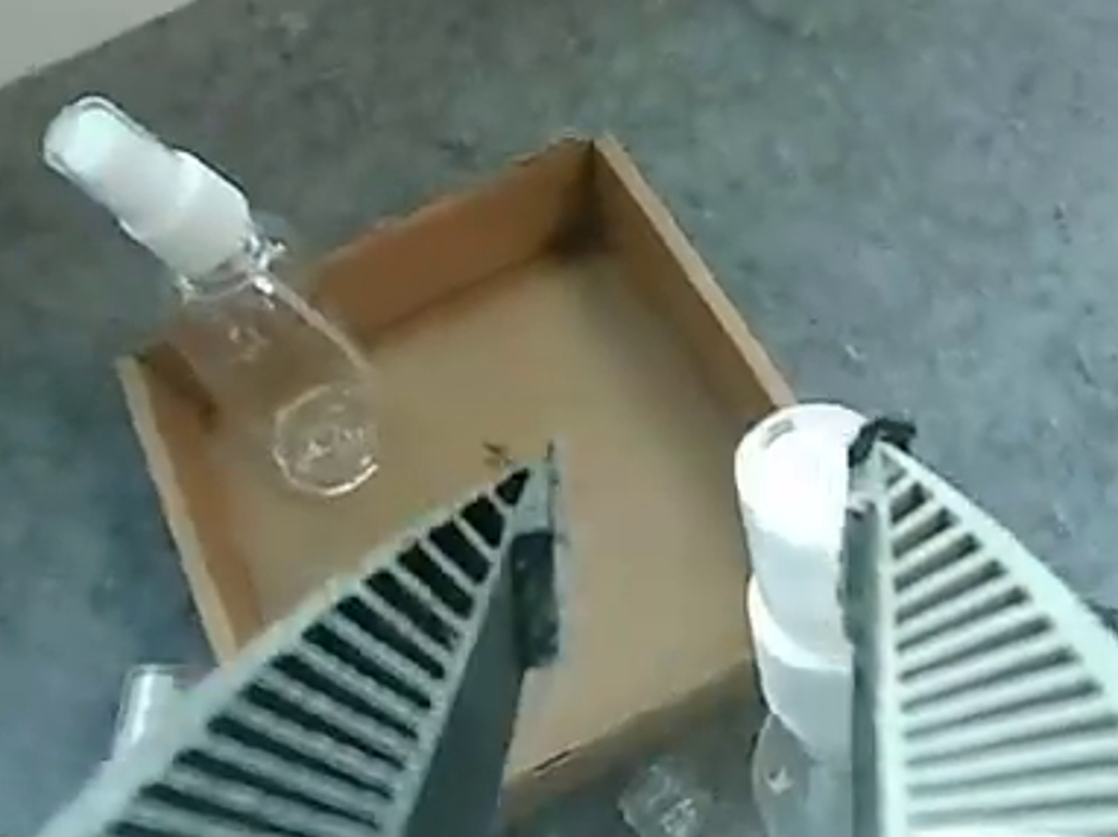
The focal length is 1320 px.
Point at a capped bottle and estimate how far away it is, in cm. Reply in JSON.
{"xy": [261, 338], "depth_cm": 32.1}
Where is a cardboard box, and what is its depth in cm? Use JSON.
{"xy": [668, 308], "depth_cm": 38.3}
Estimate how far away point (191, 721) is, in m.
0.094
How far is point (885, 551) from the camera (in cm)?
10.7
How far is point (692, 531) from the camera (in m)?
0.362
